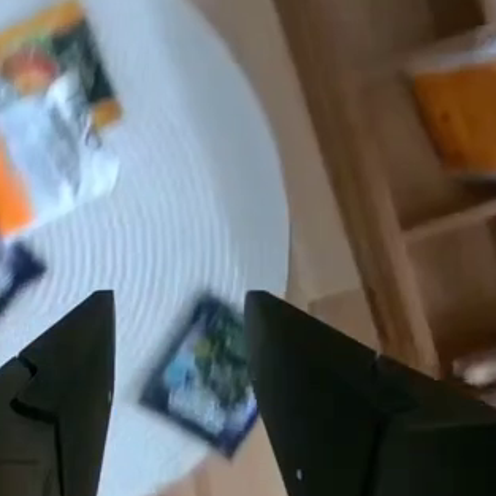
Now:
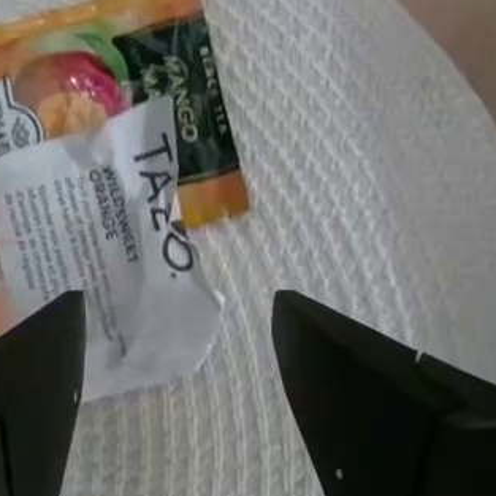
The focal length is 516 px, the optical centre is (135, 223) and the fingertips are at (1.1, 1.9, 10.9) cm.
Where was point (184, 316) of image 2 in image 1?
[100, 170]
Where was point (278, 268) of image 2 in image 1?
[142, 146]
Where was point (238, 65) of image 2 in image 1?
[108, 43]
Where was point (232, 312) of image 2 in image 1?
[122, 165]
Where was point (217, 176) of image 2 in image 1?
[105, 101]
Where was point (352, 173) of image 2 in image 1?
[172, 97]
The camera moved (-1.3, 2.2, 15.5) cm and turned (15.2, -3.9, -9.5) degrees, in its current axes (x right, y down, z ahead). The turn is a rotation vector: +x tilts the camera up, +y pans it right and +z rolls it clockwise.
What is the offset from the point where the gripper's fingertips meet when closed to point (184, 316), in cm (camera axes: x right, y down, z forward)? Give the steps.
Match in image 1: (100, 170)
Lens distortion: small
Corrected for the turn = (100, 170) rotated by (-15.2, 3.9, 9.5) degrees = (133, 305)
Disparity in x = 133 - 184 = -51 px
Pixels from centre = 133 - 135 = -2 px
Depth = (focal length · move right - pixels from centre · move ahead) / disparity = (516 · (-1.3) - (-2) · 15.5) / (-51) = (-670.8 - (-31)) / (-51) = -639.8 / (-51) = 12.5 cm
Right of the camera = (x - centre x) · depth / focal length = (184 - 135) · 12.5 / 516 = 1.2 cm
Down from the camera = (y - centre y) · depth / focal length = (316 - 223) · 12.5 / 516 = 2.3 cm
Offset = (right, down, depth) - fingertips = (1.2, 2.3, 12.5) - (1.1, 1.9, 10.9) = (0.1, 0.4, 1.6) cm
Is that point where the fingertips would close? maybe
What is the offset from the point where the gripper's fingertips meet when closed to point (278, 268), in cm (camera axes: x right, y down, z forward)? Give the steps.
Match in image 1: (142, 146)
Lens distortion: small
Corrected for the turn = (142, 146) rotated by (-15.2, 3.9, 9.5) degrees = (178, 288)
Disparity in x = 178 - 278 = -100 px
Pixels from centre = 178 - 135 = 43 px
Depth = (focal length · move right - pixels from centre · move ahead) / disparity = (516 · (-1.3) - 43 · 15.5) / (-100) = (-670.8 - 666.5) / (-100) = -1337.3 / (-100) = 13.4 cm
Right of the camera = (x - centre x) · depth / focal length = (278 - 135) · 13.4 / 516 = 3.7 cm
Down from the camera = (y - centre y) · depth / focal length = (268 - 223) · 13.4 / 516 = 1.2 cm
Offset = (right, down, depth) - fingertips = (3.7, 1.2, 13.4) - (1.1, 1.9, 10.9) = (2.6, -0.7, 2.5) cm
Is that point where the fingertips would close? no
